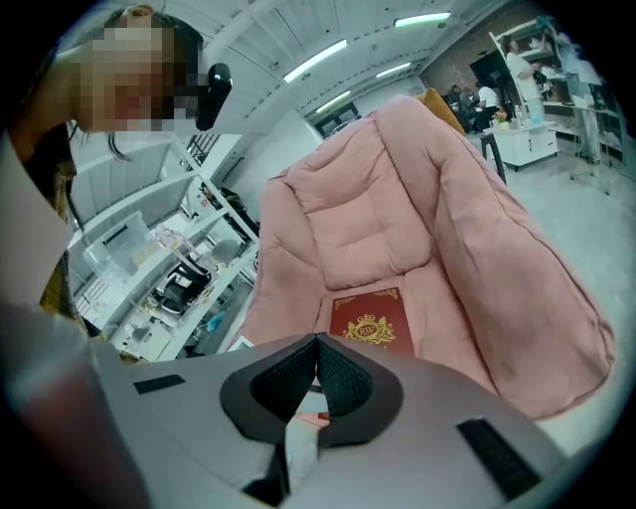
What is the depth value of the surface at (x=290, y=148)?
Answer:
350.6 cm
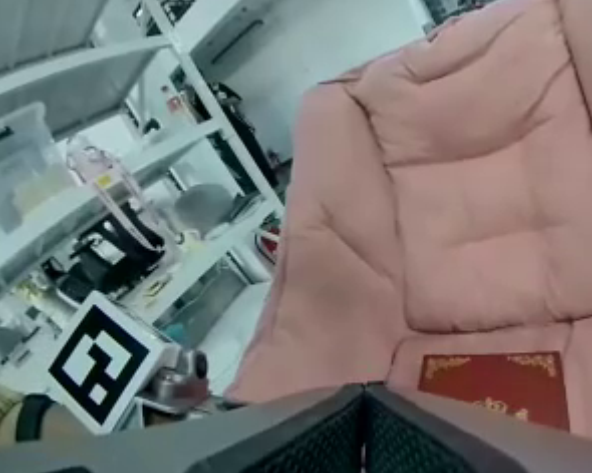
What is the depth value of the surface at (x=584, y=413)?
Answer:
19.5 cm
